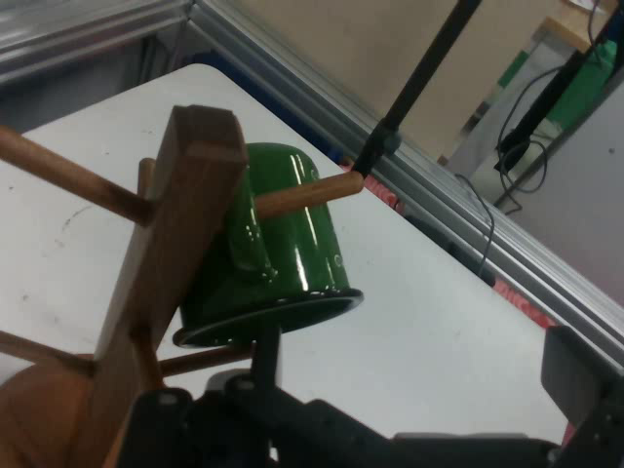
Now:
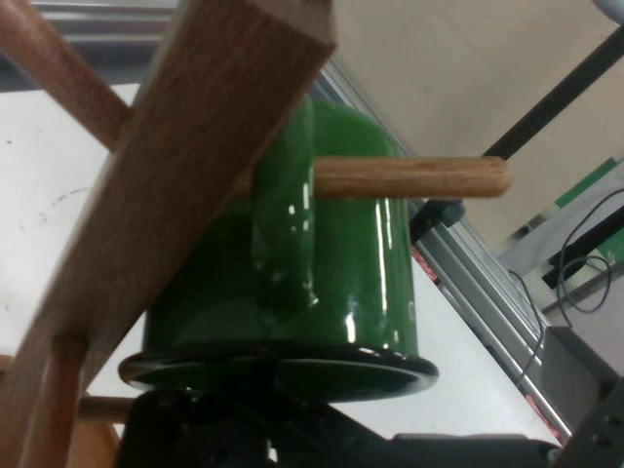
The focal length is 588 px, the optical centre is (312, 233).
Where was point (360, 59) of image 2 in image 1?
[281, 16]
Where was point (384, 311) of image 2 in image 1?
[320, 266]
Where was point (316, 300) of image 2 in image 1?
[276, 272]
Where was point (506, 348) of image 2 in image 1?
[466, 241]
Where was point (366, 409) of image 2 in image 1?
[353, 323]
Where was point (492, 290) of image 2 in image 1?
[444, 195]
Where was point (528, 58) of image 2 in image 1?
out of view
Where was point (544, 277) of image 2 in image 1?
[495, 166]
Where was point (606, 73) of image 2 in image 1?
out of view
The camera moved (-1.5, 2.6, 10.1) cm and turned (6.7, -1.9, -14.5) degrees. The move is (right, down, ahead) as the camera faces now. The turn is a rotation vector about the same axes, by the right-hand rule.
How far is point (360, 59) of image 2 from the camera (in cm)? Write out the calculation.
Match in image 1: (281, 16)
Lens distortion: small
With the camera's turn undone = (281, 16) rotated by (-6.7, 1.9, 14.5) degrees = (346, 92)
Shift in y = 92 - 59 = 33 px
Pixels from centre = 92 - 233 = -141 px
Depth = (focal length * move down - pixels from centre * move ahead) / shift = (588 * 2.6 - (-141) * 10.1) / 33 = (1528.8 - (-1424.1)) / 33 = 2952.9 / 33 = 89.5 cm
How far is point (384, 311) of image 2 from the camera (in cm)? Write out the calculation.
Match in image 1: (320, 266)
Lens distortion: small
With the camera's turn undone = (320, 266) rotated by (-6.7, 1.9, 14.5) degrees = (322, 339)
Shift in x = 322 - 384 = -62 px
Pixels from centre = 322 - 312 = 10 px
Depth = (focal length * move right - pixels from centre * move ahead) / shift = (588 * (-1.5) - 10 * 10.1) / (-62) = (-882 - 101) / (-62) = -983 / (-62) = 15.9 cm
